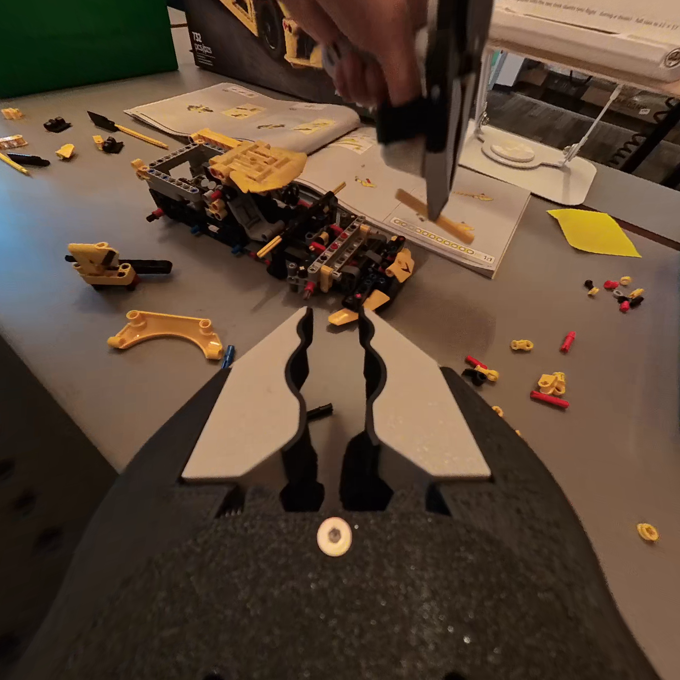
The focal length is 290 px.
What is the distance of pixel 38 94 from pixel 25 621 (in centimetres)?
61.2

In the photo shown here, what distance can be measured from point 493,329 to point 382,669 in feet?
0.773

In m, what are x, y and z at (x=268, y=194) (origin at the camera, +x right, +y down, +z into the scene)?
(-0.060, -0.122, 0.240)

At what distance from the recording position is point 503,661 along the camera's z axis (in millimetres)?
38

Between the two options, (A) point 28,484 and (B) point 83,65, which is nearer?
(A) point 28,484

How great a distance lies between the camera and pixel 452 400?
0.269 ft

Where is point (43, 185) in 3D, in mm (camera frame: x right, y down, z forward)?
(-297, -154, 285)

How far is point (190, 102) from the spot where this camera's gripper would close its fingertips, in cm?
48.6

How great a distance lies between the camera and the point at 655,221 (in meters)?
0.355

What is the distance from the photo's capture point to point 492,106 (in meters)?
2.677

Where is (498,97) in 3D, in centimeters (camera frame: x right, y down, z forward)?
(157.5, -240.8, 282.9)

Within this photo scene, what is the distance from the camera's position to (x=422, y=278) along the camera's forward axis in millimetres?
260

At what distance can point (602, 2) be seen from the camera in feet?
0.823

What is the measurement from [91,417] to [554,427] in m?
0.288

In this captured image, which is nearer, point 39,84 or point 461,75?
point 461,75

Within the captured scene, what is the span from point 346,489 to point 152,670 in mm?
130

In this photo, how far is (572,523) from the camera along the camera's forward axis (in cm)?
5.5

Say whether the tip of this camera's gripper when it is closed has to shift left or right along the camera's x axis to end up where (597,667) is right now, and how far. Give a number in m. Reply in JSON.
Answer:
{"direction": "right", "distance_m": 0.034}

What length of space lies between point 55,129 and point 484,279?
52.3 cm

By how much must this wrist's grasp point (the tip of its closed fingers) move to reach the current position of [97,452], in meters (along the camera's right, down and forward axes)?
(-0.129, 0.075, 0.001)

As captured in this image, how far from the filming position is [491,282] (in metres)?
0.265

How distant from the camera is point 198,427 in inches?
2.91

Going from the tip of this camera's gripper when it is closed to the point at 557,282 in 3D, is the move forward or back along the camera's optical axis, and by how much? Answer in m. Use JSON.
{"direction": "forward", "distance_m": 0.121}

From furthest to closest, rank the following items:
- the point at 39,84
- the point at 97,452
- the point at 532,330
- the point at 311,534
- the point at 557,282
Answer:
the point at 39,84, the point at 557,282, the point at 532,330, the point at 97,452, the point at 311,534

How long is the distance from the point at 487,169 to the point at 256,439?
46.5cm

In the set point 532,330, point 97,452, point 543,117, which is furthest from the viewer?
point 543,117

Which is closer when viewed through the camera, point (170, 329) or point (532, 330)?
point (170, 329)
